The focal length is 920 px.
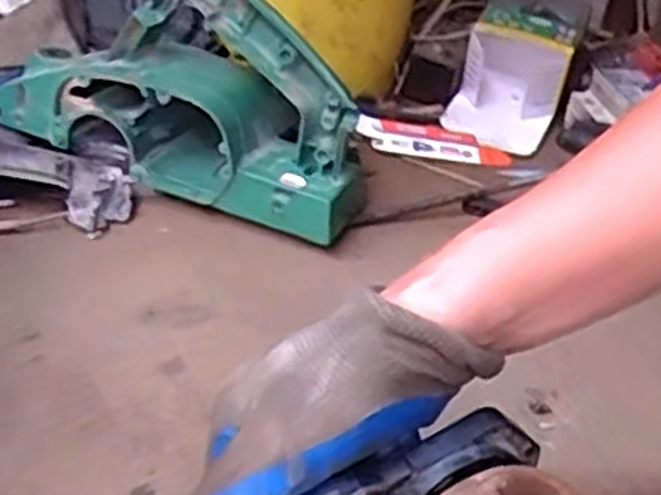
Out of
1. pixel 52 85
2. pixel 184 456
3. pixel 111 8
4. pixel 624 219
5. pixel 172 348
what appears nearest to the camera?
pixel 624 219

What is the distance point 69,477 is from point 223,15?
329mm

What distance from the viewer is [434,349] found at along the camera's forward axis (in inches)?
13.60

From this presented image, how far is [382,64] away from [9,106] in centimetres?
32.2

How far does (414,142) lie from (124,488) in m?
0.43

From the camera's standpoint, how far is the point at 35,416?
48.6 cm

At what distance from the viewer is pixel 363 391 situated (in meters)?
0.34

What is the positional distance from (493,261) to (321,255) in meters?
0.30

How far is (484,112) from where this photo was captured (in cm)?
84.3

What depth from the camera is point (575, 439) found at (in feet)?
1.69

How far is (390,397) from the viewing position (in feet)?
1.13

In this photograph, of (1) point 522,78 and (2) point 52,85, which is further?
(1) point 522,78

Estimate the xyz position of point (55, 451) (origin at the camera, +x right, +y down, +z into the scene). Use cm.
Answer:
(-13.9, 10.3, 46.7)

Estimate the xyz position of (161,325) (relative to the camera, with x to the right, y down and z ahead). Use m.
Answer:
(-0.101, 0.047, 0.555)

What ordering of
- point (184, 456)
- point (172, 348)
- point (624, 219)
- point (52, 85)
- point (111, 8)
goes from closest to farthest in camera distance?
point (624, 219), point (184, 456), point (172, 348), point (52, 85), point (111, 8)

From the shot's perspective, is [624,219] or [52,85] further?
[52,85]

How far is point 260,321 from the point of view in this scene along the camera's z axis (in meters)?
0.58

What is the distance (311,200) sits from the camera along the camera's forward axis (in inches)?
24.62

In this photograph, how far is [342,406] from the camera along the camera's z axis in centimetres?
34.1

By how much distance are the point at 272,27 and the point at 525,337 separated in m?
0.33

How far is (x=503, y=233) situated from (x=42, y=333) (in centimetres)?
30.3

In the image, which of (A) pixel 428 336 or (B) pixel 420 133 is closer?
(A) pixel 428 336

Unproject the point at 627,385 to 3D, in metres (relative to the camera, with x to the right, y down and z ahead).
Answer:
(0.180, 0.084, 0.553)
